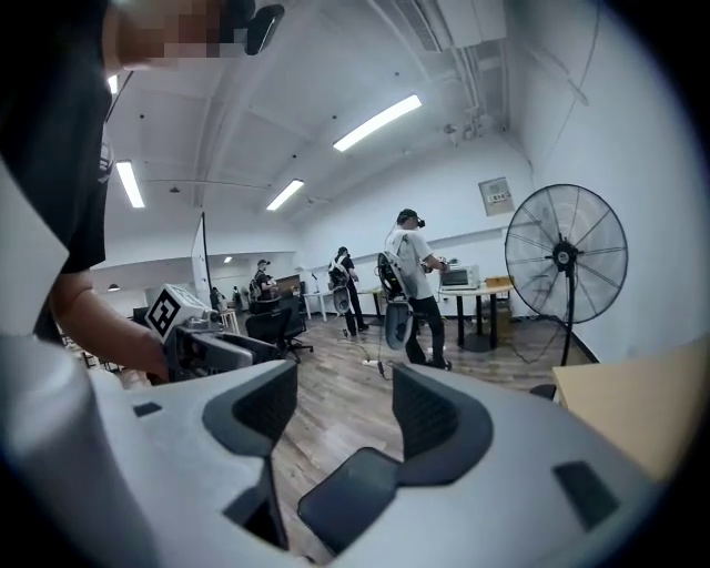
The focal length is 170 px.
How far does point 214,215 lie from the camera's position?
3.453 meters

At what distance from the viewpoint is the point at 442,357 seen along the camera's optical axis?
1.463 meters

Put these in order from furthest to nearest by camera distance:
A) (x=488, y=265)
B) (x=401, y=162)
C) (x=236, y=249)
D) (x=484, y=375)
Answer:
(x=236, y=249) > (x=401, y=162) > (x=488, y=265) > (x=484, y=375)

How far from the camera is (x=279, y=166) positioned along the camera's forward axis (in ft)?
9.423

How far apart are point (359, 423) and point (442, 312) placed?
8.532ft

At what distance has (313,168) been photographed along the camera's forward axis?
3035mm

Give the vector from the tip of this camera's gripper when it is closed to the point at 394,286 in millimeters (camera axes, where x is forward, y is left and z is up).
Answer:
(1456, -474, 26)

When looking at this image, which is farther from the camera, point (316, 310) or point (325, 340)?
point (316, 310)

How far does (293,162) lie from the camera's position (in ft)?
9.238

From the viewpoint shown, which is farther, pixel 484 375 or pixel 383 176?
pixel 383 176

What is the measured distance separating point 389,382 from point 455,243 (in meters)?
2.513

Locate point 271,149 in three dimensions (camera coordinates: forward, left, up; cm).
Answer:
(237.4, 133.0, 242.2)

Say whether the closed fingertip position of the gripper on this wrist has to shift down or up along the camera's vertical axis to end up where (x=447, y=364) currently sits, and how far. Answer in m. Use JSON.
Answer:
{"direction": "down", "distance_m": 0.792}

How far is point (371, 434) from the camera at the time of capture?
973 millimetres

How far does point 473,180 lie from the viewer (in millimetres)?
2144

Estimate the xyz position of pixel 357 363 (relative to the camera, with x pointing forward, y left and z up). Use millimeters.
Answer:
(2070, -161, -1043)

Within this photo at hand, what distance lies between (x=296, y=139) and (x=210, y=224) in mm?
2966

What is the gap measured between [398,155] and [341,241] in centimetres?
235.6

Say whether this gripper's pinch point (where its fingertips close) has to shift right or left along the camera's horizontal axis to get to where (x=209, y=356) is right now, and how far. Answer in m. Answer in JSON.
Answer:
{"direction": "left", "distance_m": 0.164}

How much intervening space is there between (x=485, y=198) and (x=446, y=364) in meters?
2.643

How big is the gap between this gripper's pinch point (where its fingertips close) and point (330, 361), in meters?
2.388

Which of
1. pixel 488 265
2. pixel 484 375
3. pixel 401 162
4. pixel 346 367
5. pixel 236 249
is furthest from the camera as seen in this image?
pixel 236 249

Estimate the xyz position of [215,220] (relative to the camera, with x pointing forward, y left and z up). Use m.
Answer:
(3.485, 3.304, 1.629)

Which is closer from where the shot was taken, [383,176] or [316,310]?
[383,176]

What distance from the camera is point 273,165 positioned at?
280.7cm

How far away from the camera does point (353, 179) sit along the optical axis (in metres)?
3.340

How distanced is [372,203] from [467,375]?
11.457 ft
